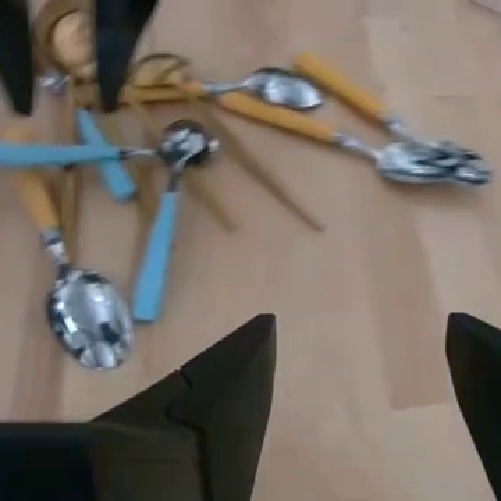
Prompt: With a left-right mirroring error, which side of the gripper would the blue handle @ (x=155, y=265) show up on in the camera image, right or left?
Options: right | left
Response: right

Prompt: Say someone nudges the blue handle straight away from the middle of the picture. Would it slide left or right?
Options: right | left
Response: left

